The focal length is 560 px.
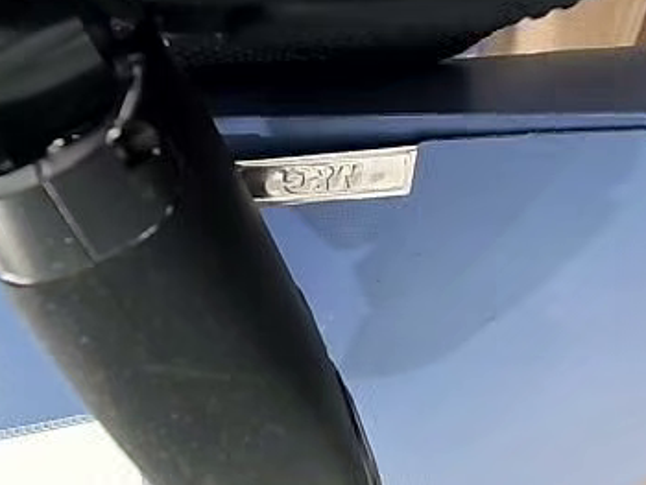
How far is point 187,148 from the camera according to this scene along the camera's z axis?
0.194 feet

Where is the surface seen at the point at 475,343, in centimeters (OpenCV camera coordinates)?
(3.6, 2.4, 14.3)

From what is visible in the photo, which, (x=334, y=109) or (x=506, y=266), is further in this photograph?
(x=506, y=266)

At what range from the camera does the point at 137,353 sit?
0.063m

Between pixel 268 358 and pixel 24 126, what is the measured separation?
0.038m

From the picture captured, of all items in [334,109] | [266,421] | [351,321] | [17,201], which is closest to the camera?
[17,201]

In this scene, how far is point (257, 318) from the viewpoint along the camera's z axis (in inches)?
2.66

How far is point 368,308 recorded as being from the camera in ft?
0.415

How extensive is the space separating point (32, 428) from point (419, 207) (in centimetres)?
10.3

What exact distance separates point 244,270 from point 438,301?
2.91 inches

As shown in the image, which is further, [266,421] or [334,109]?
[334,109]

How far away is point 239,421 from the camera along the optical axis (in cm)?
7.1

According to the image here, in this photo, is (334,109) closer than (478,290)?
Yes

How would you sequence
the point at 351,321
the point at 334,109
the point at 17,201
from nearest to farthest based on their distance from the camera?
the point at 17,201, the point at 334,109, the point at 351,321

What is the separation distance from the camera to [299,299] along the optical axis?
7.5cm

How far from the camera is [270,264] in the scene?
70mm

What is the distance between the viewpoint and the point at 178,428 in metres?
0.069

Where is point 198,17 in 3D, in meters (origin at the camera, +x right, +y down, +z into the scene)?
(-0.013, -0.024, 0.058)

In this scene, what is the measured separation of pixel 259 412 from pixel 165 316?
0.019m

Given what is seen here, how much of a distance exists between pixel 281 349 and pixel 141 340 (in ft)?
0.057

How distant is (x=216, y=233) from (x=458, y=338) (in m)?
0.092

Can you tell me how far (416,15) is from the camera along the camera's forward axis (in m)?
0.064

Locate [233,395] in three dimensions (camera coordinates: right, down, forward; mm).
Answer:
(-11, 19, 69)
